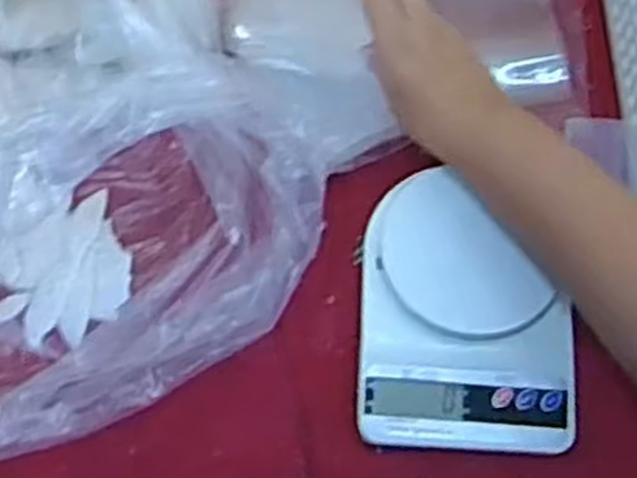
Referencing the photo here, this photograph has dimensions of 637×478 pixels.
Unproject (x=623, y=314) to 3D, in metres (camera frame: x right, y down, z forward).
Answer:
(0.164, 0.041, 0.503)

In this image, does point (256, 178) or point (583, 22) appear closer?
point (256, 178)

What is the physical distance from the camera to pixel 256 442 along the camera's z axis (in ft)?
1.87

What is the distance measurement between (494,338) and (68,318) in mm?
270

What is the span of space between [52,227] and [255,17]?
0.688ft

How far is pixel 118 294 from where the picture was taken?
59.6 cm

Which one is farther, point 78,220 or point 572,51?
point 572,51

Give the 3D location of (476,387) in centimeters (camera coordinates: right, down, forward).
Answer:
(9.6, 9.1, 56.5)

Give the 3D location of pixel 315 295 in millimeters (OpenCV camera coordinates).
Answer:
(-2, 37, 609)

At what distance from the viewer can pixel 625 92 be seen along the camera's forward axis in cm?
65.6

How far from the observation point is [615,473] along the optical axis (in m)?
0.55

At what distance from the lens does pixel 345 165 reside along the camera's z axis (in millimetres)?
636

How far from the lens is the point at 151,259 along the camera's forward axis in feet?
1.99

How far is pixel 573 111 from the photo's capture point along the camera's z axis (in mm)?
686

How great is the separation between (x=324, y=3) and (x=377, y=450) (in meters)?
0.31

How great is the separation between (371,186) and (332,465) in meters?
0.19

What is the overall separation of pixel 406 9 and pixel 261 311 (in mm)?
200

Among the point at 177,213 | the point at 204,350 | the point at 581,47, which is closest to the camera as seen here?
the point at 204,350

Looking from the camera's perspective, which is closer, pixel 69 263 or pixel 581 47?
pixel 69 263

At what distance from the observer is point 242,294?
57.6 cm

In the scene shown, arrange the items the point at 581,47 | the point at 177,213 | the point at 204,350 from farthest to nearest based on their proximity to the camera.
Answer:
the point at 581,47 → the point at 177,213 → the point at 204,350

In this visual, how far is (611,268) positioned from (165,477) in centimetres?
29.0

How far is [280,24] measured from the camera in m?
0.66
